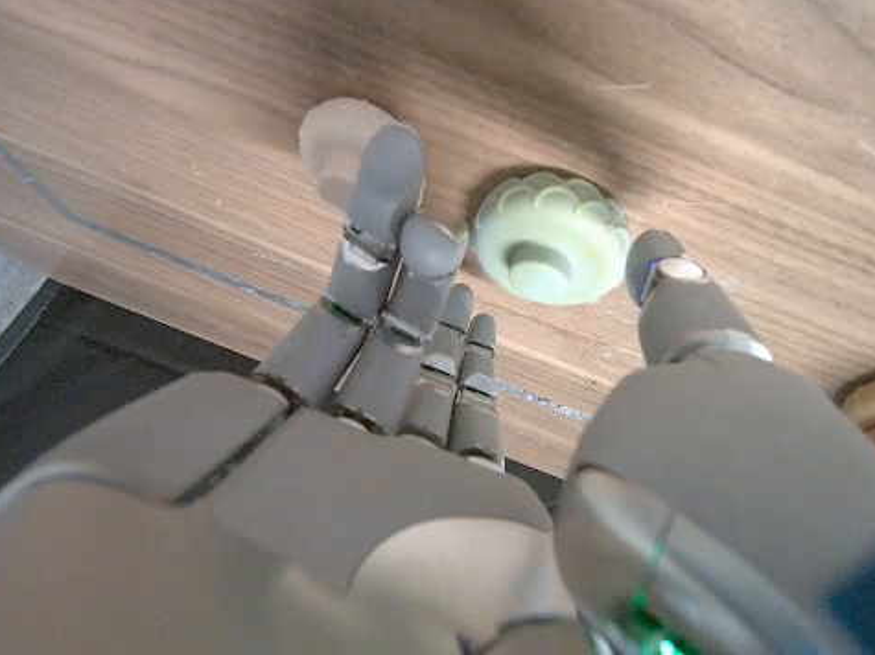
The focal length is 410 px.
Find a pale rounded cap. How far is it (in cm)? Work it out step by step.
Pixel: (549, 225)
Edge pixels: (537, 300), (563, 177)
Size in pixels = √((563 - 537)² + (300 - 177)²) = 126 px
Real size ≈ 4.5 cm
Depth = focal length · real size / size in pixels = 410 · 4.5 / 126 = 14.6 cm
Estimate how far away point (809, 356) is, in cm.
18.8
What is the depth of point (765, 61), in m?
0.10
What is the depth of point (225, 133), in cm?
18.7
